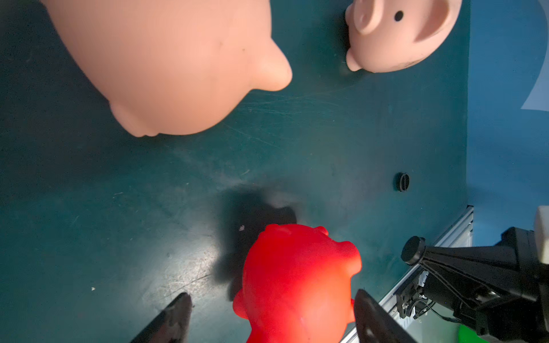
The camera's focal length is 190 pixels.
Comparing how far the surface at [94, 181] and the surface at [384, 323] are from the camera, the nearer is the surface at [384, 323].
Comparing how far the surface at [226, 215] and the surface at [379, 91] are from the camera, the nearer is the surface at [226, 215].
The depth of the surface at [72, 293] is 151 millimetres.
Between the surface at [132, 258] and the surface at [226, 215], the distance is 87 millimetres.
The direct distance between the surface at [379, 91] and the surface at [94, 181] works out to 366 millimetres.
